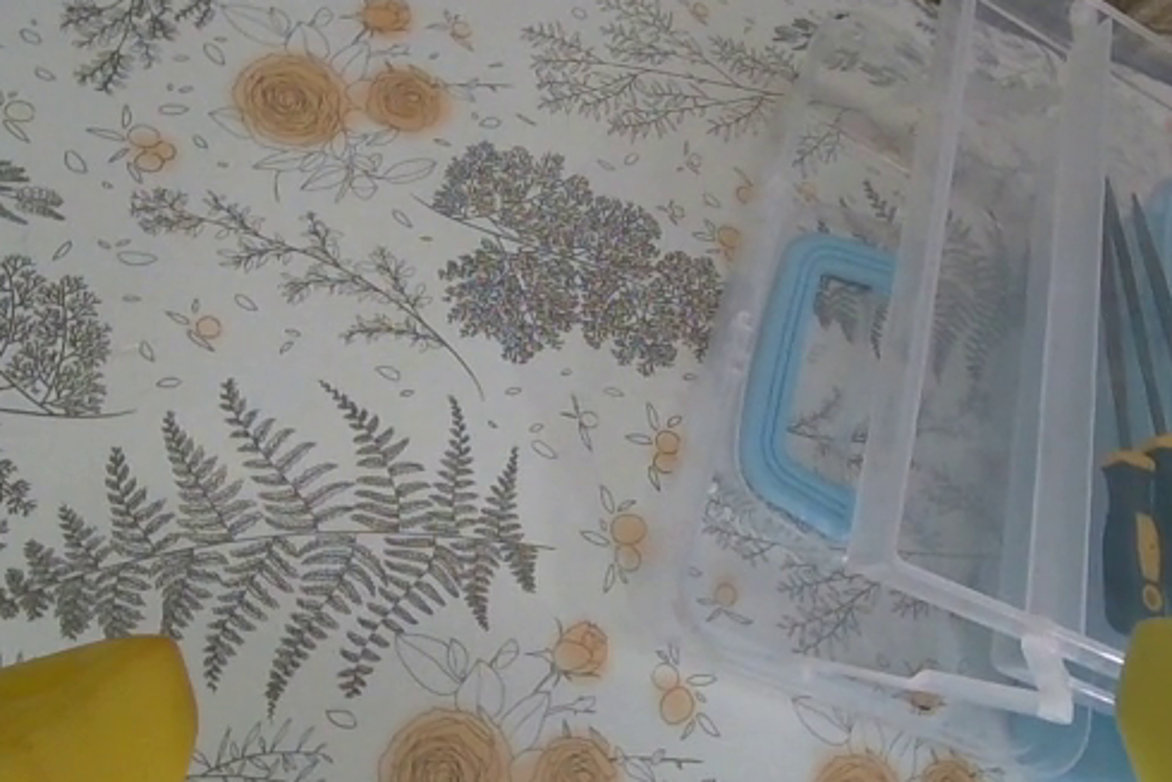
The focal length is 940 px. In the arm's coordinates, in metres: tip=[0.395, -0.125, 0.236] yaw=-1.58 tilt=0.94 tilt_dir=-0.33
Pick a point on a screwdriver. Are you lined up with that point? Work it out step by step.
Screwdriver: at (1132, 541)
Spot straight below the gripper: (362, 729)
Error right in the picture ~ 0.236 m
Error up in the picture ~ 0.056 m
Picture right, in the arm's axes = (cos(yaw), sin(yaw)) = (cos(-1.58), sin(-1.58)) = (-0.009, -1.000)
Picture up, in the arm's axes = (-sin(yaw), cos(yaw)) = (1.000, -0.009)
Move = error right * picture right + error up * picture up = 0.236 * (-0.009, -1.000) + 0.056 * (1.000, -0.009) = (0.054, -0.237) m
New position = tip + move = (0.395, -0.125) + (0.054, -0.237) = (0.449, -0.362) m
Length of the move = sqrt(0.054**2 + (-0.237)**2) = 0.243 m
Lined up (within 0.02 m)? 0.243 >= 0.02, so no
